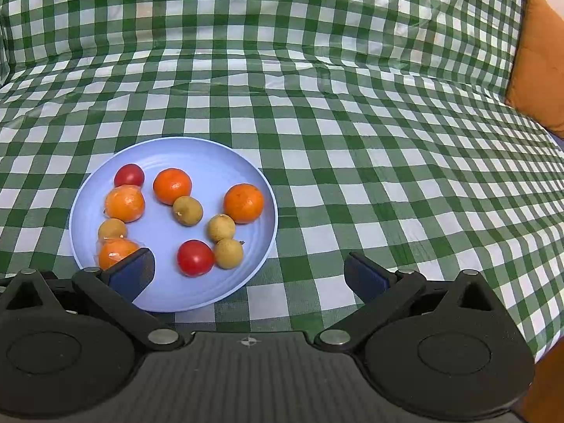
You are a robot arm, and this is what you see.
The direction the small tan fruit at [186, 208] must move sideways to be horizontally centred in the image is right.
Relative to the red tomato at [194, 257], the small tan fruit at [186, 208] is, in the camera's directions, 1.3 cm to the left, 3.8 cm up and 3.2 cm forward.
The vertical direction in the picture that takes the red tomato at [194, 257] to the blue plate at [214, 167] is up.
